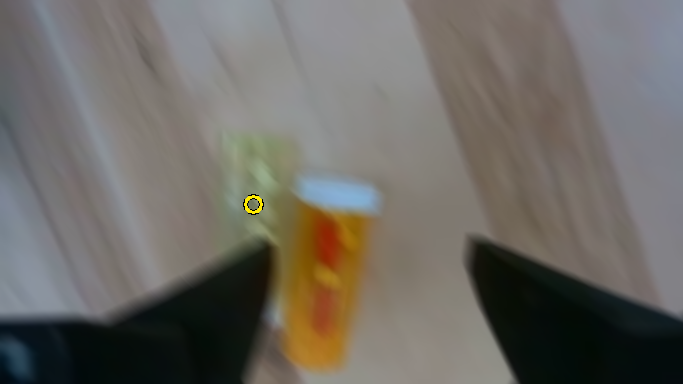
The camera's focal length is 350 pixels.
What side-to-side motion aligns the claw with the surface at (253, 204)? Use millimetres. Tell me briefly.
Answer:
The TCP must translate sideways to align with the surface at (253, 204), by 45 millimeters left.
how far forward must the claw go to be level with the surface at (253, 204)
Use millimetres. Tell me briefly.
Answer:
The approach-axis offset between the TCP and the surface at (253, 204) is 27 millimeters.
